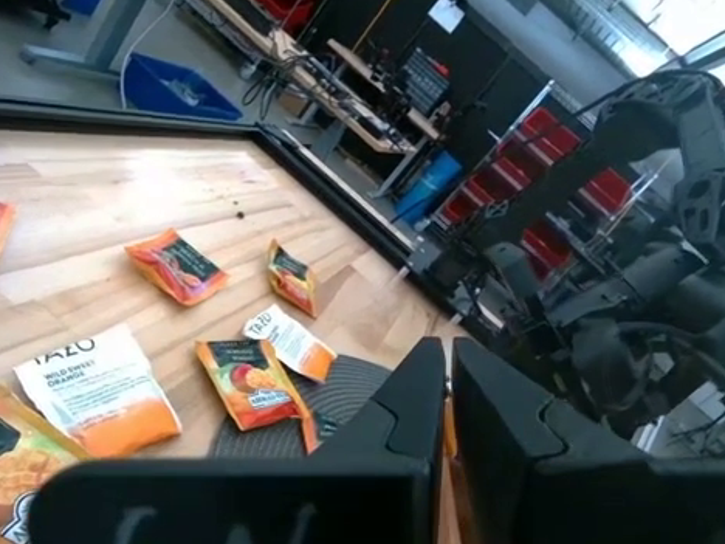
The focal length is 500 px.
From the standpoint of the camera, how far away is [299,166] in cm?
79.6

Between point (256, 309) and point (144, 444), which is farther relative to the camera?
point (256, 309)

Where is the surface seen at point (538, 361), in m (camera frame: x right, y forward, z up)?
(0.134, 0.371, -0.068)

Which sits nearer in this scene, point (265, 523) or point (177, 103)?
point (265, 523)

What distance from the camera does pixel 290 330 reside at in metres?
0.437

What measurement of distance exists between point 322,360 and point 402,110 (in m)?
4.251

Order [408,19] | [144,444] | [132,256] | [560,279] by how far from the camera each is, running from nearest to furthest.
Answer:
[144,444] < [132,256] < [560,279] < [408,19]

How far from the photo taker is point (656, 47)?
13.521 ft

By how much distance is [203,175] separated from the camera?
58.0cm

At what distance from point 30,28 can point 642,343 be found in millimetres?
3266

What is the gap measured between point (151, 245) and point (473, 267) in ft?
1.586

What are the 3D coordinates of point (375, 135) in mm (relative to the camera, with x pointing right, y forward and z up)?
(58, 2059, 557)

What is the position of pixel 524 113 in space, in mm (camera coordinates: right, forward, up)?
(1518, 4585, 1478)

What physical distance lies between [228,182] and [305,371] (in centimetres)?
30.1

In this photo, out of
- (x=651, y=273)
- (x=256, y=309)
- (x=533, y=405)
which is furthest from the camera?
(x=256, y=309)

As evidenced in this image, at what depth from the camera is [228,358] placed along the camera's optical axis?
1.185ft

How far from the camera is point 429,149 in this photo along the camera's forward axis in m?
4.749

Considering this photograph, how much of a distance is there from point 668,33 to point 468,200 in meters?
2.096

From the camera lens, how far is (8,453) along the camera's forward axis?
0.226 meters

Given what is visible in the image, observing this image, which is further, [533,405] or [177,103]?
[177,103]

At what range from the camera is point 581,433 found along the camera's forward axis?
0.062 metres

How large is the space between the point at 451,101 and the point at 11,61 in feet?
11.278

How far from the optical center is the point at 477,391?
8.0 centimetres
